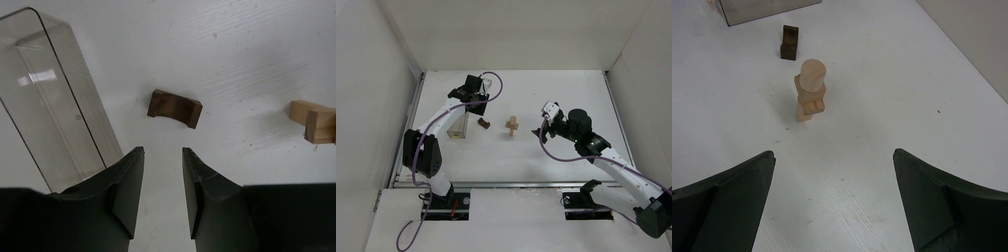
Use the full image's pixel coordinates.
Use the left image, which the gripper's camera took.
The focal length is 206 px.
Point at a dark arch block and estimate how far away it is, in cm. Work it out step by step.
Pixel: (175, 108)
Edges: (150, 102), (199, 115)
Size in pixels = sqrt((199 - 150)^2 + (115 - 102)^2) = 51 px
True size: about 5.9 cm
Depth = focal length * true size / size in pixels = 206 * 5.9 / 51 = 23.8 cm
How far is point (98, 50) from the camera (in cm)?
25.0
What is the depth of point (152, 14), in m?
0.236
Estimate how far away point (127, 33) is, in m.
0.243
